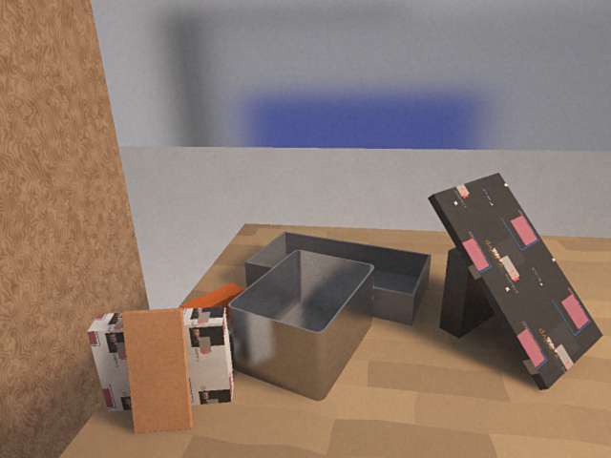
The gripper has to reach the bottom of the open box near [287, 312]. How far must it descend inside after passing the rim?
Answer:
about 9 centimetres
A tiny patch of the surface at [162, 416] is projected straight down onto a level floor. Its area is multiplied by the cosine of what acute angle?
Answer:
about 76°
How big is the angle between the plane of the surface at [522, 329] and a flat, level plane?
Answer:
about 47°
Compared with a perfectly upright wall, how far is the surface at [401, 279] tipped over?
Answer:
about 88°
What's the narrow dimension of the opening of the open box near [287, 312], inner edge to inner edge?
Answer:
about 12 centimetres
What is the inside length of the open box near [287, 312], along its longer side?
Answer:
about 17 centimetres
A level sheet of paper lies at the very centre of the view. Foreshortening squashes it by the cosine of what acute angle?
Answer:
about 68°
